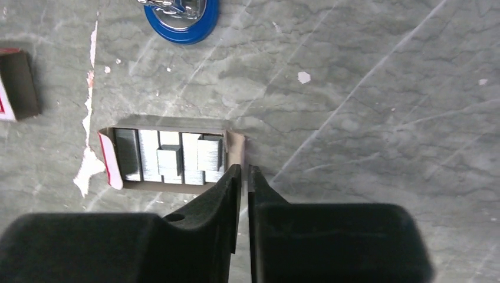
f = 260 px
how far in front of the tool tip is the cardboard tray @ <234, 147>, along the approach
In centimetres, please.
1.4 centimeters.
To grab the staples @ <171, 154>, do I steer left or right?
Left.
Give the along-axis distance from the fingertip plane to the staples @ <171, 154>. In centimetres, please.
1.1 centimeters.
